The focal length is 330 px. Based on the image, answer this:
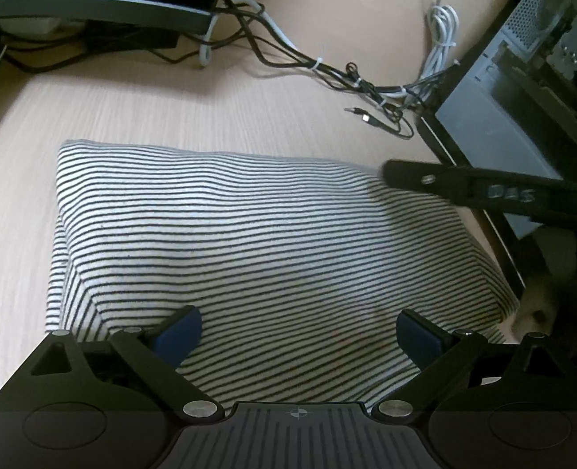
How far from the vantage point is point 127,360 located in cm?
7.6

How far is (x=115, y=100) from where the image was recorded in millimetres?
244

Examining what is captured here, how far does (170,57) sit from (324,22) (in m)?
0.215

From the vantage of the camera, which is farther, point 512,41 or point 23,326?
point 512,41

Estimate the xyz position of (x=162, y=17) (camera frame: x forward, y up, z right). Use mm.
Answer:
(172, 141, -84)

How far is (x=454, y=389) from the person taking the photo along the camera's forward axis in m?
0.065

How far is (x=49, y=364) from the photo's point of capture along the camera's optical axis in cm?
7.0

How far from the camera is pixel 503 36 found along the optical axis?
0.325m

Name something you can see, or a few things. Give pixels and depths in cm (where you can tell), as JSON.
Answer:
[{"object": "computer case", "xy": [540, 86], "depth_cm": 29.6}, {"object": "table", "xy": [252, 117], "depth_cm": 30.6}, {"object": "striped garment", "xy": [252, 250]}]

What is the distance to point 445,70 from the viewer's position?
435 millimetres

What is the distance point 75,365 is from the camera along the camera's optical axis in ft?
0.220

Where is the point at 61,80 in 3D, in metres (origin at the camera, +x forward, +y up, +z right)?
(0.231, 0.141, -0.213)

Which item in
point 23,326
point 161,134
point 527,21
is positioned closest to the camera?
point 23,326

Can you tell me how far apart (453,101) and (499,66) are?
0.093 metres

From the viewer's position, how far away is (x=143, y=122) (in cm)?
24.2

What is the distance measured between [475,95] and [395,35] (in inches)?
5.89

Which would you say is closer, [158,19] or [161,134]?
[158,19]

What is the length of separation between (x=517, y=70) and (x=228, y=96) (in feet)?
1.215
